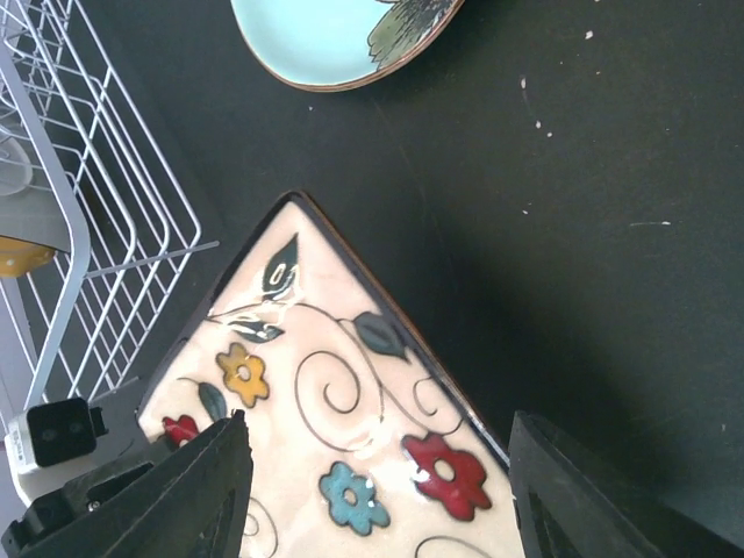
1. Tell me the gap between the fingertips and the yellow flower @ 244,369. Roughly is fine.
0.14 metres
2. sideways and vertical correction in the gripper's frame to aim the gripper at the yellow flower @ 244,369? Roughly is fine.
0.06 metres left / 0.06 metres down
